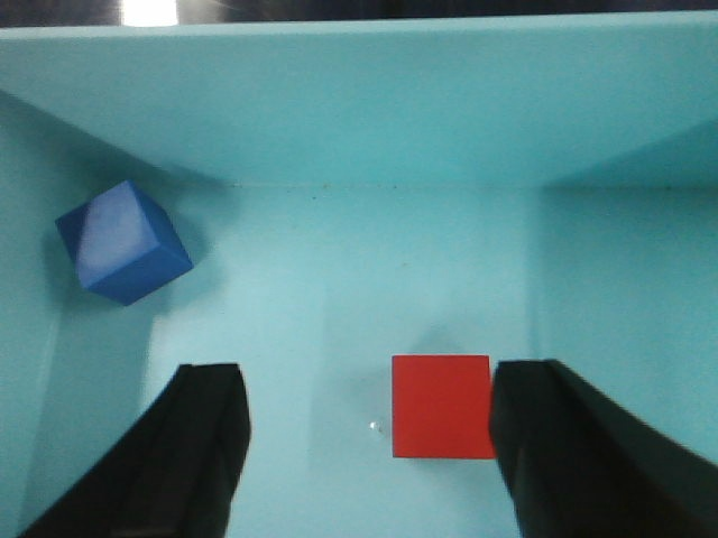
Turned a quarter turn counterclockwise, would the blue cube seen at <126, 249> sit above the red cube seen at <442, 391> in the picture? no
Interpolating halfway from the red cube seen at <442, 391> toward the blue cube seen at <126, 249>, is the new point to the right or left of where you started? left
